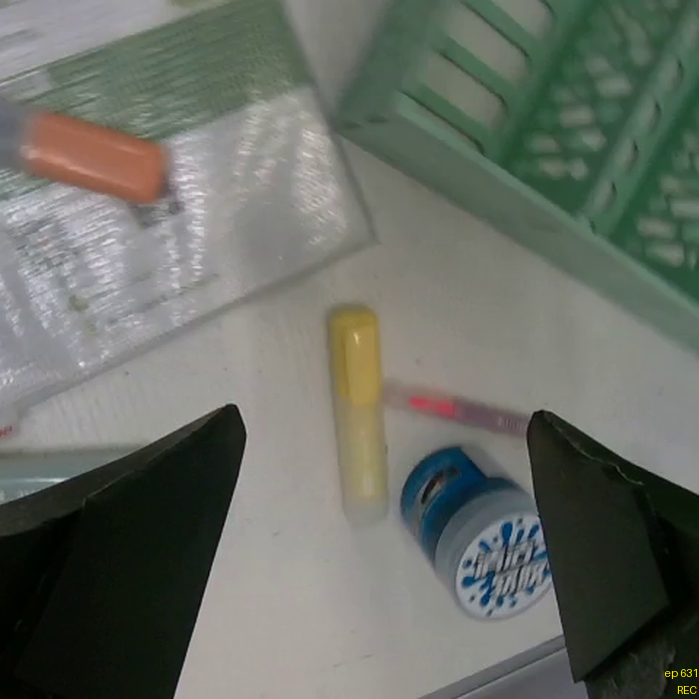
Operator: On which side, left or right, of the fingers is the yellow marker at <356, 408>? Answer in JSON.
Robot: {"estimate": "left"}
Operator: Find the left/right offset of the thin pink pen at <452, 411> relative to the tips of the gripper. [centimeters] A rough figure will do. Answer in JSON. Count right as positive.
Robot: {"right_cm": 3}
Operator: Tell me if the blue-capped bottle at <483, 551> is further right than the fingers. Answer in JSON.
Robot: {"estimate": true}
